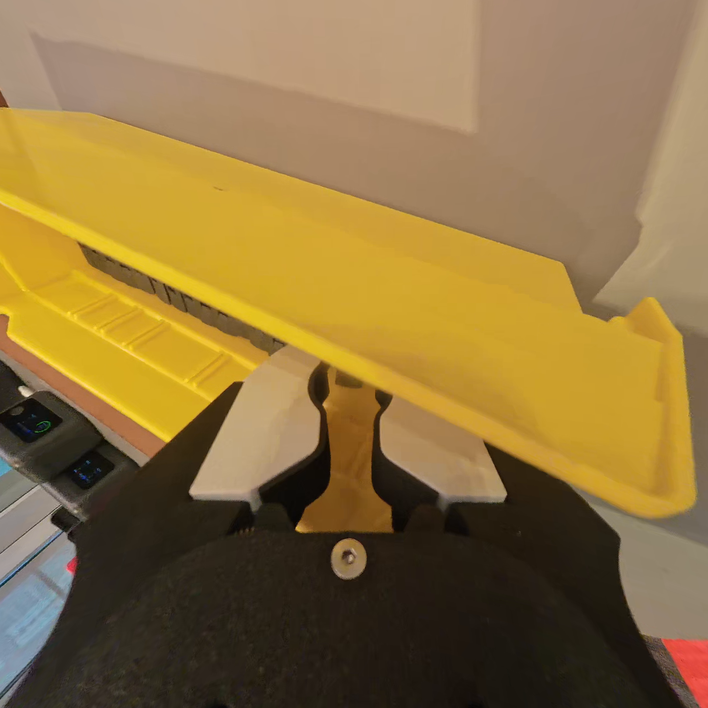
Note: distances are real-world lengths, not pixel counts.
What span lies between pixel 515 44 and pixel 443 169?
3.5cm

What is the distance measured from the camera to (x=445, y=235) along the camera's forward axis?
0.111 m

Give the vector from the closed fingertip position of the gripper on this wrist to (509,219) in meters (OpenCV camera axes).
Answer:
(0.060, -0.041, -0.032)

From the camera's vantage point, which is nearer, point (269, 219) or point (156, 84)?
point (269, 219)

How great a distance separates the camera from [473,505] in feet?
0.202

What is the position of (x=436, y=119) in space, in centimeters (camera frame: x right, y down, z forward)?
(2.9, -8.3, 10.5)

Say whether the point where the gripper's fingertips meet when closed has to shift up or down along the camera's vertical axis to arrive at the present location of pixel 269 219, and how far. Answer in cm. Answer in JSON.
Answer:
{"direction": "up", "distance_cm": 2.9}

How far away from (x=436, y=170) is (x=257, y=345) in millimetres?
120

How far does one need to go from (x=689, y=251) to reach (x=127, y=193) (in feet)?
0.549

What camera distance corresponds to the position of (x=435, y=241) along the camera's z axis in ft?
0.338

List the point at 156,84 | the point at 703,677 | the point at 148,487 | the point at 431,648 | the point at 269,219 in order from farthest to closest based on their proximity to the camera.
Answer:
the point at 703,677 → the point at 156,84 → the point at 269,219 → the point at 148,487 → the point at 431,648

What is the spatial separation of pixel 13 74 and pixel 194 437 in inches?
11.44

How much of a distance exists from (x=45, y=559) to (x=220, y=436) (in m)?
4.355

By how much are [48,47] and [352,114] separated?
19.1 centimetres

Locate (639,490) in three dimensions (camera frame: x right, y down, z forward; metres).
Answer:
(0.034, 0.016, 0.035)

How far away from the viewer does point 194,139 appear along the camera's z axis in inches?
6.15

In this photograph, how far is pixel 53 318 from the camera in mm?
174

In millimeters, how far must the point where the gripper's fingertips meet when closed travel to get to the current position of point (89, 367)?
137

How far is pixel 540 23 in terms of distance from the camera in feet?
0.269

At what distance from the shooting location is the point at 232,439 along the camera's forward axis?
0.243 feet

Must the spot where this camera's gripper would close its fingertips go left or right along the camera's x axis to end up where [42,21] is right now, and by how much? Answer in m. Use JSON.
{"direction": "left", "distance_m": 0.163}

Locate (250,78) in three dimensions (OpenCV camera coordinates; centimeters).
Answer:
(-4.4, -11.6, 12.5)

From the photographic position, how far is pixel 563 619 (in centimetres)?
4.3

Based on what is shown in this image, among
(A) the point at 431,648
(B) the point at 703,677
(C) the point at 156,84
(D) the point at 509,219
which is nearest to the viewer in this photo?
(A) the point at 431,648

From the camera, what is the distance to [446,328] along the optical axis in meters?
0.057

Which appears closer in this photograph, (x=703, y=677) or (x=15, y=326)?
(x=15, y=326)

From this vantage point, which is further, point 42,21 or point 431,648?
point 42,21
